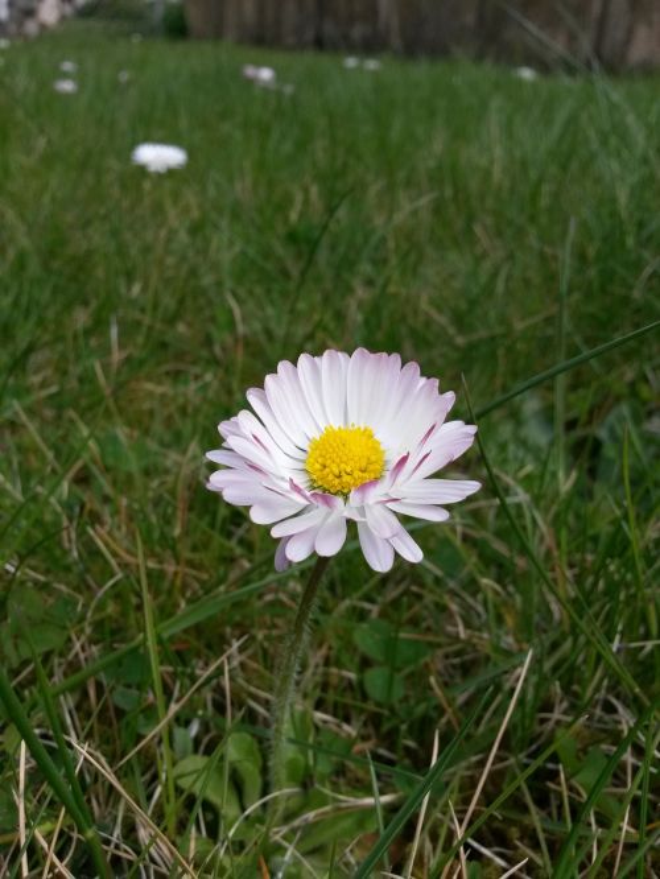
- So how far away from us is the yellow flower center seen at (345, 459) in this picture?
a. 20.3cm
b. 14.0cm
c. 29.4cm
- b
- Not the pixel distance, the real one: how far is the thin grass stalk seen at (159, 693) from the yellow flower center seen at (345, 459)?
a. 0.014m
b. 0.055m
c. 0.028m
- c
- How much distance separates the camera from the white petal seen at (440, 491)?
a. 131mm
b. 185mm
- a
